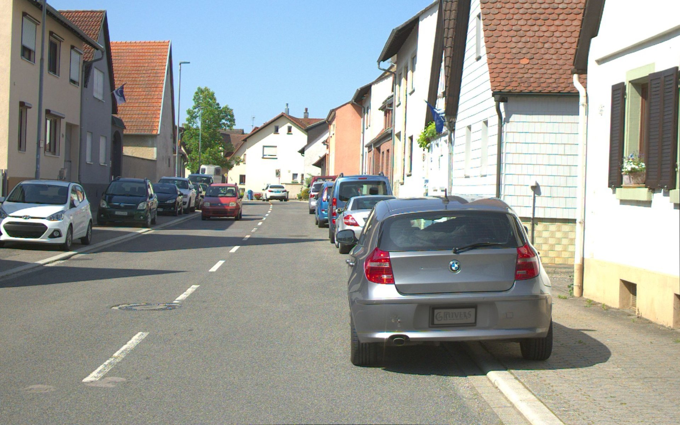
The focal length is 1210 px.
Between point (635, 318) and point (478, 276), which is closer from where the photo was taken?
point (478, 276)

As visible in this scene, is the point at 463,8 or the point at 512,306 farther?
the point at 463,8

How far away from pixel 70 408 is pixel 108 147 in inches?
1850

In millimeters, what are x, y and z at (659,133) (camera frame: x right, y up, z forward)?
(3775, 871, 14223)

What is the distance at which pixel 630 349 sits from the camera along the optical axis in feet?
37.2

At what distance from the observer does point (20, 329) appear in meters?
12.9

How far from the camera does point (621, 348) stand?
11332 millimetres

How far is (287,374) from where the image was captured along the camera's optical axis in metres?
10.1

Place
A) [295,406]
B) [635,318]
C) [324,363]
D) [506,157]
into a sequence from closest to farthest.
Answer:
[295,406], [324,363], [635,318], [506,157]

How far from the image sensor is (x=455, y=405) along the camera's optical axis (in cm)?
862

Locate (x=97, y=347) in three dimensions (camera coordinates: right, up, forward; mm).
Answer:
(-2307, -1326, 11637)

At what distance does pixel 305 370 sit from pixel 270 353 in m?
1.16

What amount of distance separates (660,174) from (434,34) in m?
28.4

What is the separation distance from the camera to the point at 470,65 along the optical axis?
2960 cm

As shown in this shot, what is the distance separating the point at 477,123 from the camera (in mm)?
28710

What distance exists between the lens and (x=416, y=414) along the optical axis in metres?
8.29

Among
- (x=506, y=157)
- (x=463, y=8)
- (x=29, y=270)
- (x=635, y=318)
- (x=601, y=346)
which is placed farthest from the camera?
(x=463, y=8)

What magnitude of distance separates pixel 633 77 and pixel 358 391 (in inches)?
287

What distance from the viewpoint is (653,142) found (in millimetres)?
14580

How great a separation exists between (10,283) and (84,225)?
8397mm

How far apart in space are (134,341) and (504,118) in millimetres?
14294

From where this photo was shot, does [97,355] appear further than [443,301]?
Yes

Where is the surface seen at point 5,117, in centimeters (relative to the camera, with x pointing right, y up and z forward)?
(-1024, 279, 3733)
